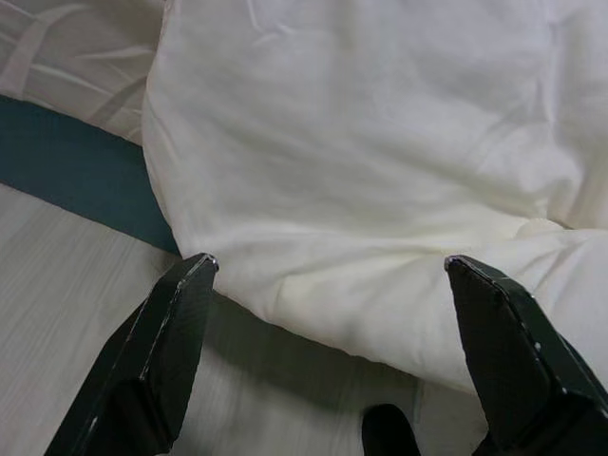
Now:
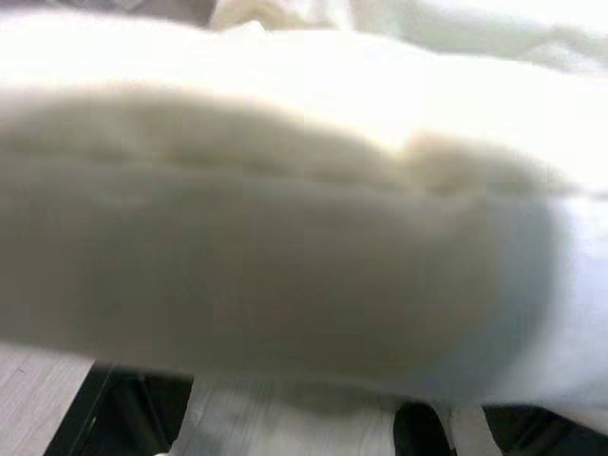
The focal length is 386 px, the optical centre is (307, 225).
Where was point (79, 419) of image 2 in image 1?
on the gripper
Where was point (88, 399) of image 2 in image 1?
on the gripper
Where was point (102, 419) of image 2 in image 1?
on the gripper
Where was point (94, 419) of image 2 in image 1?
on the gripper
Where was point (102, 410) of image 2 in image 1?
on the gripper
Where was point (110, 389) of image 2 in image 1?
on the gripper
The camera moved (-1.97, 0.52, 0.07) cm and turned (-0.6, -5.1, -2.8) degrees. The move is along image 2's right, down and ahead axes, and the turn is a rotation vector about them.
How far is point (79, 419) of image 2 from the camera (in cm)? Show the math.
Same point in image 1: it moves with the camera, so can't triangulate
Depth by eye ≈ 6.4 cm
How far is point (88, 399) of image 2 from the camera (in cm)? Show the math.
Same point in image 1: it moves with the camera, so can't triangulate
Depth by eye ≈ 6.8 cm
